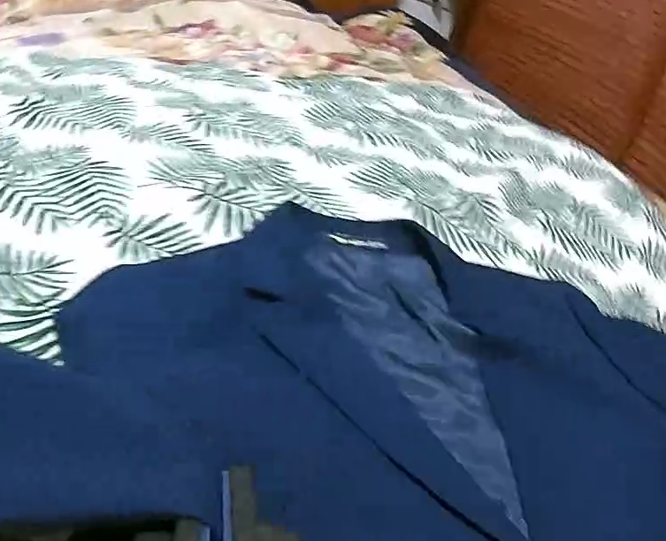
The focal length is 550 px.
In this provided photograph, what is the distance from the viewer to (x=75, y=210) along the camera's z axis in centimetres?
39.6

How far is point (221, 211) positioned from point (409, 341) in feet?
0.648

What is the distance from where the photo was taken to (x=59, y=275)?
0.326 meters

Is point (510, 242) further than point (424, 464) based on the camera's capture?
Yes

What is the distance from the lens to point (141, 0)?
1.159 m

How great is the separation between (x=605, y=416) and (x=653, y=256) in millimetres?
375

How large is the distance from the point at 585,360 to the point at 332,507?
0.904ft

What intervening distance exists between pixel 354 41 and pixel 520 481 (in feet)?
4.100

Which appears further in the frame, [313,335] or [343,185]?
[343,185]

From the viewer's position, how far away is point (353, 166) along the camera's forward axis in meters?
0.612

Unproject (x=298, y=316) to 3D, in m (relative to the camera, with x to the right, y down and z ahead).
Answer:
(-0.022, 0.030, 0.351)

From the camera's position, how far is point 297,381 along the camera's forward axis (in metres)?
0.308

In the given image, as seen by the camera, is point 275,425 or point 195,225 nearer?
point 275,425

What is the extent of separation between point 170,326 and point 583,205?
61.2cm

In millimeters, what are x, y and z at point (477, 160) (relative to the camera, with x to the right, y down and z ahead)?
(206, -156, 739)

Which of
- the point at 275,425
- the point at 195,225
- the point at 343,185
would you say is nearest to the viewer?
the point at 275,425

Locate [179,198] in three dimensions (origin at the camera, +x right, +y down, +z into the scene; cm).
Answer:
(-13.0, -6.4, 45.5)

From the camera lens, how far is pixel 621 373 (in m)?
0.408

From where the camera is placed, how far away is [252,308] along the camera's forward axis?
346 mm

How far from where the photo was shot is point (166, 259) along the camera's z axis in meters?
0.350

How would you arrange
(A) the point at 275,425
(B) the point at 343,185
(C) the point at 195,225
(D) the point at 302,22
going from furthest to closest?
(D) the point at 302,22 > (B) the point at 343,185 > (C) the point at 195,225 > (A) the point at 275,425

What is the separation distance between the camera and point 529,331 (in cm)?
42.1

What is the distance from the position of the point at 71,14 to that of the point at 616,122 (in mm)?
1233
